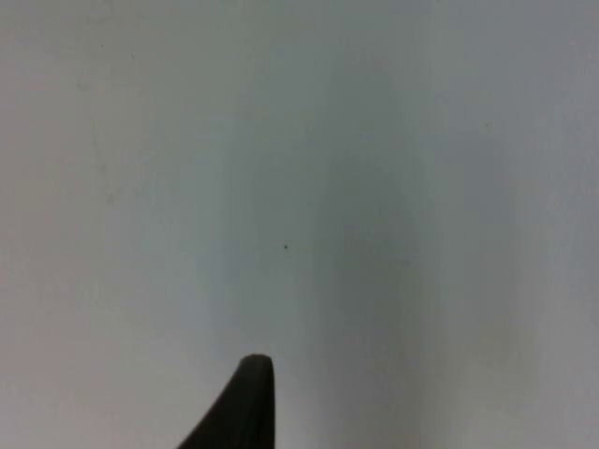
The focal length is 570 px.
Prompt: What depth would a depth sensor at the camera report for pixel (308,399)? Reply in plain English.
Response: Pixel (308,399) is at a depth of 32.1cm.

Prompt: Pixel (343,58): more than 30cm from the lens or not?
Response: yes

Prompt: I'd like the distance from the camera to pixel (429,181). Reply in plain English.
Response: In camera coordinates, pixel (429,181) has a depth of 34.3cm.

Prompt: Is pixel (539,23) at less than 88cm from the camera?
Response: yes

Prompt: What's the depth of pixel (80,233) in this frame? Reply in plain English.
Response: Pixel (80,233) sits 34.5cm from the camera.

